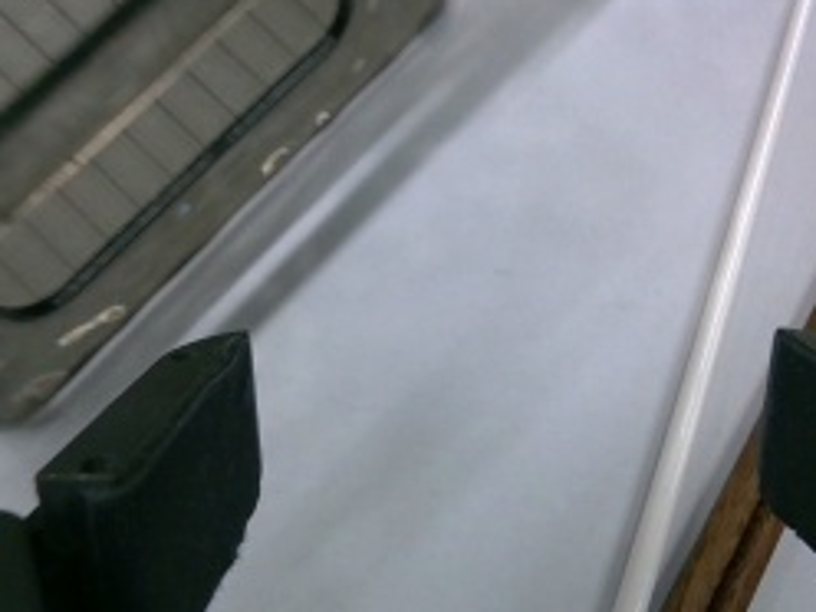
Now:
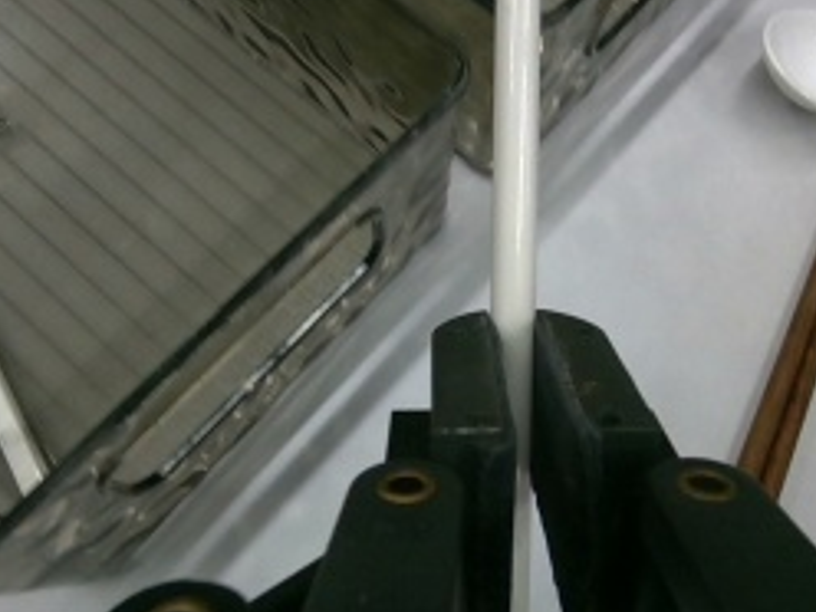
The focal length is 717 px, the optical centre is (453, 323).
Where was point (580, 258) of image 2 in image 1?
[623, 59]
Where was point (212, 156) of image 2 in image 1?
out of view
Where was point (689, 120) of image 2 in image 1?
out of view
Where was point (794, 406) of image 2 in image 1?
out of view
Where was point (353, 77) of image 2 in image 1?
out of view
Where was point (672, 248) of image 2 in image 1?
[745, 50]
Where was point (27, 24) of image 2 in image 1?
out of view
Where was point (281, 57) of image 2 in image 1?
out of view
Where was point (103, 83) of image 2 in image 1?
out of view
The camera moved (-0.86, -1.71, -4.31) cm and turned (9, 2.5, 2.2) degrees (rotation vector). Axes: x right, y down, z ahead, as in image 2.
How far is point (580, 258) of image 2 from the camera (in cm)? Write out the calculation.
Same point in image 1: (623, 59)
Lens distortion: small
Corrected for the turn = (623, 59) rotated by (-9, -2.5, -2.2) degrees = (576, 177)
Disparity in y = 177 - 258 = -81 px
Pixels from centre = 177 - 323 = -146 px
Depth = (focal length × move down - pixels from centre × move ahead) / disparity = (717 × (-1.71) - (-146) × (-4.31)) / (-81) = (-1226.07 - 629.26) / (-81) = -1855.33 / (-81) = 22.9 cm
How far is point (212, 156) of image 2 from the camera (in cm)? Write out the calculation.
Same point in image 1: out of view, so can't triangulate
Depth by eye ≈ 22.8 cm
